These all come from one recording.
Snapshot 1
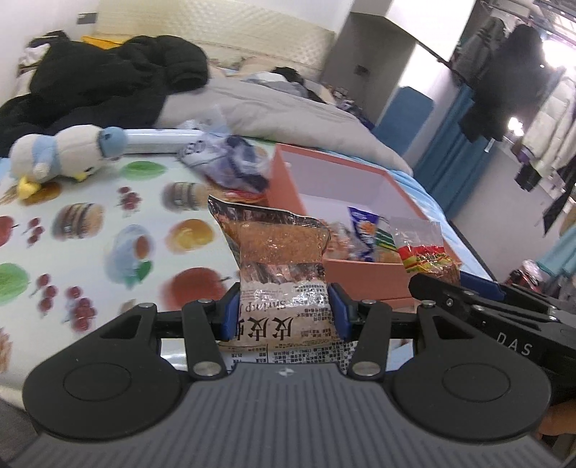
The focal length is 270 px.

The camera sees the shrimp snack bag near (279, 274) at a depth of 139 millimeters.
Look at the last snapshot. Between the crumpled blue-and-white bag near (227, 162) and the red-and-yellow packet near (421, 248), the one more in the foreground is the red-and-yellow packet.
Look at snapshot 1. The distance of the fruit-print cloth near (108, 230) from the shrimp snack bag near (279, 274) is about 376 millimeters.
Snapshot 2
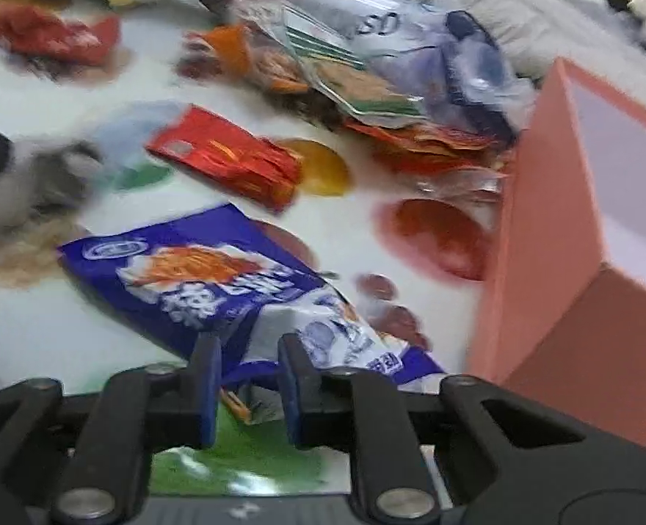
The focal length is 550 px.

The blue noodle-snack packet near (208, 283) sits 238 millimeters from the camera.
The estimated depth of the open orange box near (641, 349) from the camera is 189 millimeters.
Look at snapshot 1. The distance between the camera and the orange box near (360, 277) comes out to 352 millimeters.
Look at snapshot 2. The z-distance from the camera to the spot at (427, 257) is 356 millimeters.
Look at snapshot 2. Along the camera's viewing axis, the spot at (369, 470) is 68 millimeters out.
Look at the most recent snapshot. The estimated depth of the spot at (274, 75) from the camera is 393 millimeters.
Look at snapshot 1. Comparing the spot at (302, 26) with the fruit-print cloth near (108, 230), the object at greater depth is the spot at (302, 26).
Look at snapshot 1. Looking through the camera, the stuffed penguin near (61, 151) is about 351 millimeters away.
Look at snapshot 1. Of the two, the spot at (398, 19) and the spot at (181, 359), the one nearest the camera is the spot at (181, 359).
